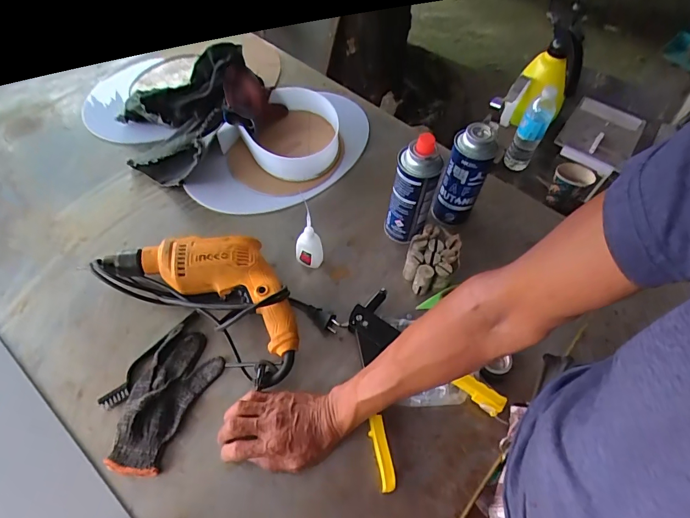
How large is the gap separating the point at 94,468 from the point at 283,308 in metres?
0.292

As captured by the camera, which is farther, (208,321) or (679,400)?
(208,321)

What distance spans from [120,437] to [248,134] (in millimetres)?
513

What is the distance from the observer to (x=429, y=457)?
1.737 ft

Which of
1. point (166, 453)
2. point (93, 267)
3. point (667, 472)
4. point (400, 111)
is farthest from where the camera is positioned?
point (400, 111)

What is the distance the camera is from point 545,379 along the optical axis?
0.495 meters

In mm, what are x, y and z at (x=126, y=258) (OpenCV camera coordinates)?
(-319, -1, 610)

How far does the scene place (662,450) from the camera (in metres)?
0.237

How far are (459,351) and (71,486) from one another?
47.2 cm

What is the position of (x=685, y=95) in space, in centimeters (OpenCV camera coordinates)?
(172.0, -82.2, 211.4)

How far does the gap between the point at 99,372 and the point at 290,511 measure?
310 mm

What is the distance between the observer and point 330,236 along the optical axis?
0.701 metres

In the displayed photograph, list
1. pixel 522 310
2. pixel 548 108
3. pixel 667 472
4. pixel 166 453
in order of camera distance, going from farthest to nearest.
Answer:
pixel 548 108 → pixel 166 453 → pixel 522 310 → pixel 667 472

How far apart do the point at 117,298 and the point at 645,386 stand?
62.1 cm

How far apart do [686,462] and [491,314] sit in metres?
0.173

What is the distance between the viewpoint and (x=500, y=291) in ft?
1.194

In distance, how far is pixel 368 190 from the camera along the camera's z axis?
31.46 inches

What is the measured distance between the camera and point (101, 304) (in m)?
0.609

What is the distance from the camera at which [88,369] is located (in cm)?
56.5

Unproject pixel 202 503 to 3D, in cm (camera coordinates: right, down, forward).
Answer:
(-16.4, 28.1, 48.3)

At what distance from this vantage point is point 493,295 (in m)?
0.369

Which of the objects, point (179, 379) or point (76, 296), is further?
point (76, 296)
